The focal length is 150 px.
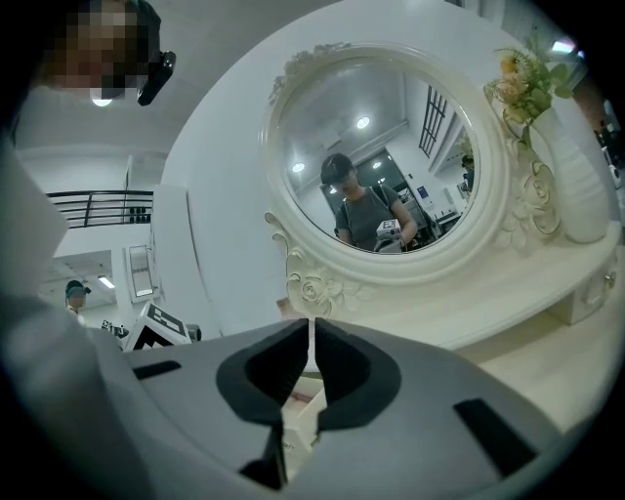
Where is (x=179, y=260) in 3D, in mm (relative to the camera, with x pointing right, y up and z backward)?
(-797, -70, -711)

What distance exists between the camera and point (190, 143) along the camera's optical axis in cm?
89.1

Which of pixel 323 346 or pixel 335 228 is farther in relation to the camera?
pixel 335 228

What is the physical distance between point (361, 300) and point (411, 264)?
4.71 inches

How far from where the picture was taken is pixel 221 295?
666 mm

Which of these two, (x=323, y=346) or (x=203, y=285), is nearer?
(x=323, y=346)

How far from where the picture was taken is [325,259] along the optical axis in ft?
0.978

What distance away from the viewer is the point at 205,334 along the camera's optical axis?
66.7cm

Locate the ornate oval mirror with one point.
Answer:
[391,165]

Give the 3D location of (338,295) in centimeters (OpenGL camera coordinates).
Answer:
(5.7, -10.0, -30.3)

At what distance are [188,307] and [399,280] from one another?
98.9 centimetres

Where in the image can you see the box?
(300, 422)

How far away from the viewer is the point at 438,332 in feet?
0.476

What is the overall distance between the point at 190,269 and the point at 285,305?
81.1 centimetres

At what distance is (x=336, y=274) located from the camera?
0.993 ft

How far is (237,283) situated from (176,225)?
672 millimetres

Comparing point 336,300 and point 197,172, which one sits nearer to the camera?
point 336,300

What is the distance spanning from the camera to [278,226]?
36.2cm

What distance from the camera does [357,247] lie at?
0.276 m
